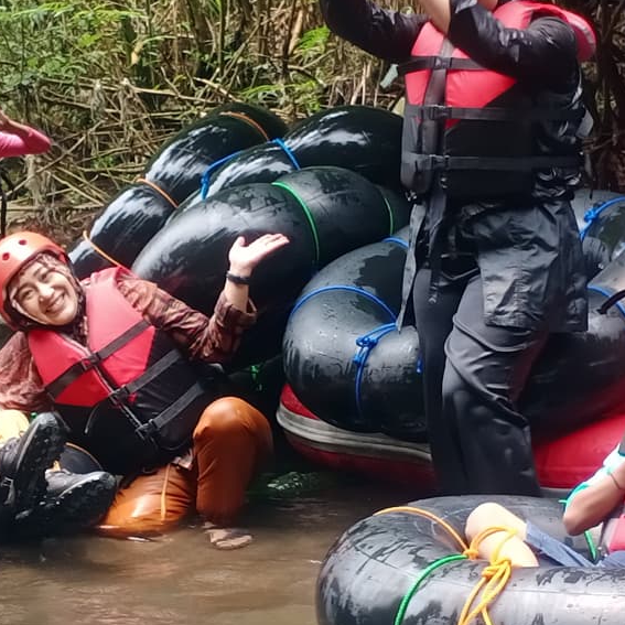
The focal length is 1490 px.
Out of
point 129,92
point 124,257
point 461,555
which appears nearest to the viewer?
point 461,555

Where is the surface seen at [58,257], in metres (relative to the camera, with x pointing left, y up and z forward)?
(0.97, 0.21, 5.66)

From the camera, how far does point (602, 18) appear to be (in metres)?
7.05

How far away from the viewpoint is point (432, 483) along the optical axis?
18.6 ft

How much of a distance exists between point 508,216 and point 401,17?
741 millimetres

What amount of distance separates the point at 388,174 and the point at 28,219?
303 cm

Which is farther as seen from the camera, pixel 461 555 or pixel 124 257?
pixel 124 257

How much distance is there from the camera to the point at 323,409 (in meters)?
5.62

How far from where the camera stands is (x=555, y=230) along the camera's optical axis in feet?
15.6

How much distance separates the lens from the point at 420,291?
194 inches

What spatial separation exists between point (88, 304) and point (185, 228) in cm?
59

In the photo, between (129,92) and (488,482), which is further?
(129,92)

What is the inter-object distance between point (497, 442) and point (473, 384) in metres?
0.21

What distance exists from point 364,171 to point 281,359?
3.52ft

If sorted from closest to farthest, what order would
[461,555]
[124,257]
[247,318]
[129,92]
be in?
[461,555]
[247,318]
[124,257]
[129,92]

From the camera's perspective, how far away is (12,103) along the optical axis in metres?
9.46

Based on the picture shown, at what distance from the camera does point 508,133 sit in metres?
4.68

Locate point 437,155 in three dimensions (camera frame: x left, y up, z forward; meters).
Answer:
(-0.39, 0.50, 4.73)

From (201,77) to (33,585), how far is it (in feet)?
16.6

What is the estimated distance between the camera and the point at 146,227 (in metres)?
6.76

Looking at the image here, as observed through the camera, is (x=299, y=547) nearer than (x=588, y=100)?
Yes

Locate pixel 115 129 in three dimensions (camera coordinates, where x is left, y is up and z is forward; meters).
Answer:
(1.24, 1.15, 9.35)

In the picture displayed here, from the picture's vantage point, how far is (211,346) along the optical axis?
5.69 metres
